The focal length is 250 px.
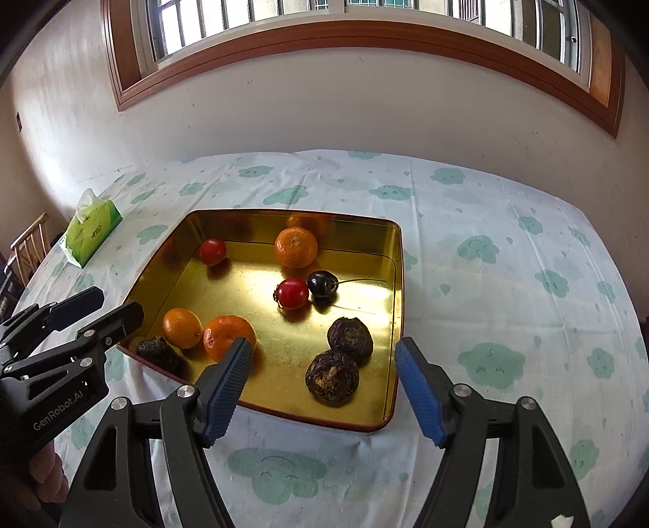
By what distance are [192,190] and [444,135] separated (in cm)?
54.5

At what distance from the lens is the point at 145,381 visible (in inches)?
7.00

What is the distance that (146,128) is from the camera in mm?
586

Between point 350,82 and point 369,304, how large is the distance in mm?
487

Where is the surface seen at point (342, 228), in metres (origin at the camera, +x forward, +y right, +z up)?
(0.242, 0.019, 0.046)

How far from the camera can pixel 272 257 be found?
0.882 ft

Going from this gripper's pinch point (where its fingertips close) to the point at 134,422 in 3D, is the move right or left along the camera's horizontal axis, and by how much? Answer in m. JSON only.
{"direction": "left", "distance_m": 0.067}

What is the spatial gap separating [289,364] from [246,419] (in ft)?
0.188

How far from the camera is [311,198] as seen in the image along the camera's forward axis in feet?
1.126

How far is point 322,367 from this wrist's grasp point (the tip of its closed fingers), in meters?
0.039

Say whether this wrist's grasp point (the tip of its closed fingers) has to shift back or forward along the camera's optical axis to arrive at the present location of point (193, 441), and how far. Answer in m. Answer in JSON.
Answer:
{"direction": "back", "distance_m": 0.078}

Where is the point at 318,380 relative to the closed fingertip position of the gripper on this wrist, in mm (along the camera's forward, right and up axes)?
(27, -4, -33)

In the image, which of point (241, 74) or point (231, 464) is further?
point (241, 74)

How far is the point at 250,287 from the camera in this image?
245 millimetres

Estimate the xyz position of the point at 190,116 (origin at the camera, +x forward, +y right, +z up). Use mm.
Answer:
(546, -391, 465)

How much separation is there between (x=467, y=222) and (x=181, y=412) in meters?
0.354

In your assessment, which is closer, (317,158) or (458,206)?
(458,206)

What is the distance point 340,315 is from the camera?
0.220 m

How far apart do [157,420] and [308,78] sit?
616 mm

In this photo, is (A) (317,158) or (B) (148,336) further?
(A) (317,158)

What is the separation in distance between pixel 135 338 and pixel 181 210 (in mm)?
247

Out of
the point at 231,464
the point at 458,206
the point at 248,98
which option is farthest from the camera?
the point at 248,98

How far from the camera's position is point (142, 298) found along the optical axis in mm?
203

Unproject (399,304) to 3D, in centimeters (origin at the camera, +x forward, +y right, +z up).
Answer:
(17.2, 5.4, -2.1)

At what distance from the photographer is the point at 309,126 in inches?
20.62

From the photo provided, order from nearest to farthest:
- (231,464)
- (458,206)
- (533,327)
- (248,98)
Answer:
1. (231,464)
2. (533,327)
3. (458,206)
4. (248,98)

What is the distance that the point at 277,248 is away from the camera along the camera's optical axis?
24.3 cm
